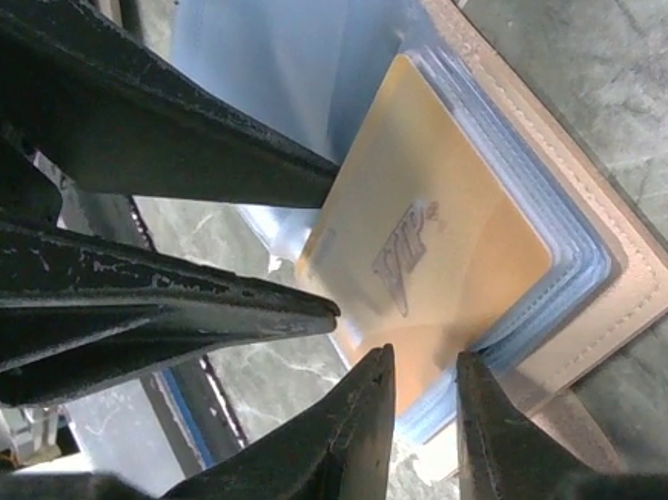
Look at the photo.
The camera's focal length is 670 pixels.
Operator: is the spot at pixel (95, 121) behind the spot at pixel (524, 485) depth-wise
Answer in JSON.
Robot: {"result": true}
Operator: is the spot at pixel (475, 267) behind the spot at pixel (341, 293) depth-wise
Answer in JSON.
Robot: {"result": false}
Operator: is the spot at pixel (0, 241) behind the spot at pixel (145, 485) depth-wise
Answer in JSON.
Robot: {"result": false}
